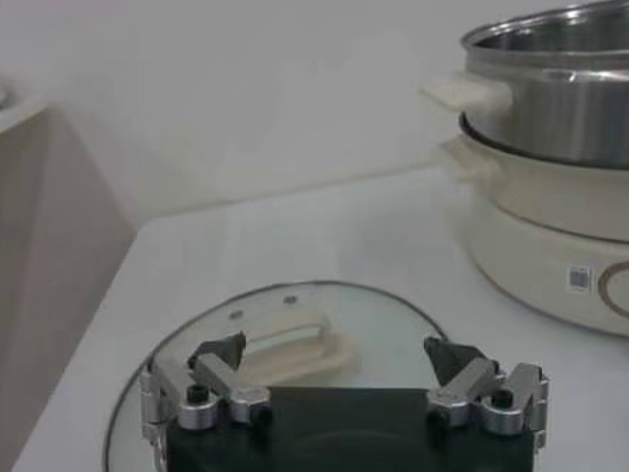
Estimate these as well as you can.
The spot at pixel <18, 335> lies at roughly 78.9 centimeters from the camera.
Measured from the camera, the spot at pixel <138, 431> is 35.7 centimeters away.
The range from the camera to the spot at pixel <289, 163> is 69.2 centimeters.
As the crow flies, the spot at pixel <289, 163> to the spot at pixel <556, 226> is 42.1 centimeters.
The z-distance from the camera to the spot at pixel <556, 226> is 34.7 centimeters.
The range from the camera to the spot at pixel <603, 322> is 35.2 centimeters.
Of the spot at pixel <45, 158> and the spot at pixel <497, 419>, nearest the camera position is the spot at pixel <497, 419>.
